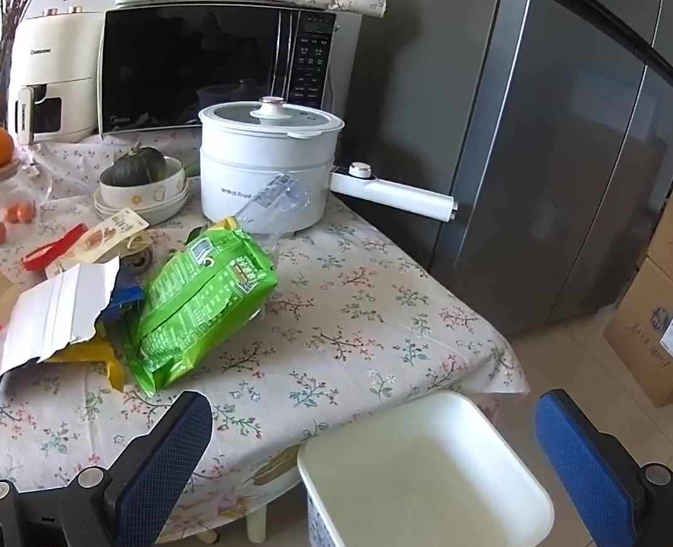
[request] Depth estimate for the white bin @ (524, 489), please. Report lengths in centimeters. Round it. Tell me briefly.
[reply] Estimated at 34 cm.
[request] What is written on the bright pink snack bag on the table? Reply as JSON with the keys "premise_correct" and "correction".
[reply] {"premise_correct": false, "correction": "The bag on the table is bright green, not pink."}
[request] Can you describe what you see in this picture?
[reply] A table with a flowered cloth holds a microwave, a white pot with a long handle, bowls and some food packaging, with an open bin in front of it and a dark grey cabinet or fridge to the right.
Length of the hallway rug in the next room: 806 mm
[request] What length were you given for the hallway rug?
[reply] 806 mm
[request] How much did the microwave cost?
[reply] I can't tell from the photo.
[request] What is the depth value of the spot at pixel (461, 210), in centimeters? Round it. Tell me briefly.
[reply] Its depth is about 64 cm.
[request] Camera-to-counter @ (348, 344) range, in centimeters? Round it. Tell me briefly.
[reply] It's 43 cm away.
